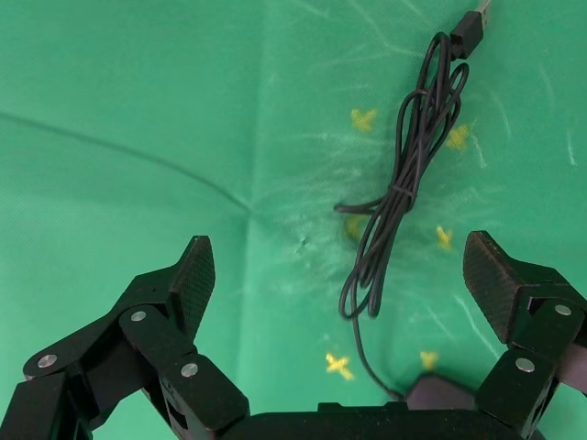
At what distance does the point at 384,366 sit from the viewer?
25.7cm

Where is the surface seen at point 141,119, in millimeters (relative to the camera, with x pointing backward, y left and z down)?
(-219, 81, -54)

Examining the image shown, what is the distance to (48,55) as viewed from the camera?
21.0 centimetres

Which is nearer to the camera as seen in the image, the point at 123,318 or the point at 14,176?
the point at 123,318

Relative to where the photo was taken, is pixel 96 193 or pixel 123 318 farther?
pixel 96 193

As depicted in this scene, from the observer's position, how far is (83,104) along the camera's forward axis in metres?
0.216

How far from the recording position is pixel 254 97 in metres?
0.221

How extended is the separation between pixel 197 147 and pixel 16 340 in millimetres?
156

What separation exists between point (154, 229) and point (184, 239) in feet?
0.057

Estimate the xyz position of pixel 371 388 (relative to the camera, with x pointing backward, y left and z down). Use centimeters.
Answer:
(-25.9, -5.1, 11.1)

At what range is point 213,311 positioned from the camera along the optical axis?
24.4 cm

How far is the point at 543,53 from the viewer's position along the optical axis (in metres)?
0.225

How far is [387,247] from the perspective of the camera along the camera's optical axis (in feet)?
0.759

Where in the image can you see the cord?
(398, 193)

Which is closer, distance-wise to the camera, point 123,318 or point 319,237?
point 123,318

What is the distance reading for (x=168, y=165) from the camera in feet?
0.735

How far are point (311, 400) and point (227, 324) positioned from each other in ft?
0.248

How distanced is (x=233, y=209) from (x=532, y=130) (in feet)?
0.603
